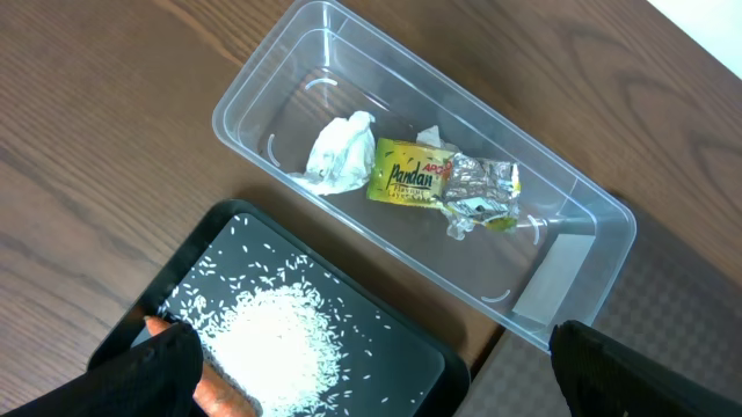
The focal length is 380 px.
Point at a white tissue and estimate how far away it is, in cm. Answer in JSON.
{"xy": [341, 155], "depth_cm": 32.6}
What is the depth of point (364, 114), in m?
0.33
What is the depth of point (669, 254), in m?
0.41
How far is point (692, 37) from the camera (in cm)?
44.0
